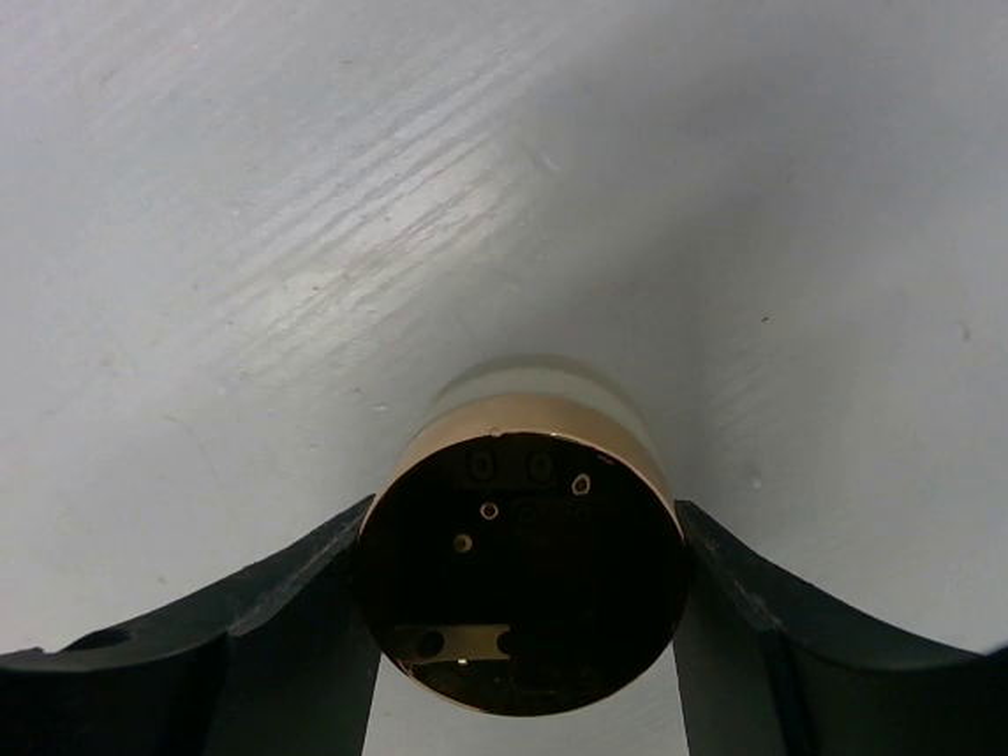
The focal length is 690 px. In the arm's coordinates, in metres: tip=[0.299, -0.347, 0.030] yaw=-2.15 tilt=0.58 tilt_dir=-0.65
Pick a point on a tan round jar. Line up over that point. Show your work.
Tan round jar: at (518, 564)
Spot straight below the gripper: (531, 512)
Error right in the image ≈ -0.002 m
Error up in the image ≈ 0.006 m (measured parallel to the ground, though from here the point appears below the landing spot)
Image right, in the arm's axes = (cos(yaw), sin(yaw)) = (cos(-2.15), sin(-2.15)) = (-0.547, -0.837)
Image up, in the arm's axes = (-sin(yaw), cos(yaw)) = (0.837, -0.547)
Move = error right · image right + error up · image up = -0.002 · (-0.547, -0.837) + 0.006 · (0.837, -0.547) = (0.006, -0.002) m
New position = tip + move = (0.299, -0.347) + (0.006, -0.002) = (0.305, -0.349) m
Distance to move = √(0.006² + (-0.002)²) = 0.006 m
Lined up already (within 0.02 m)? 0.006 < 0.02, so yes
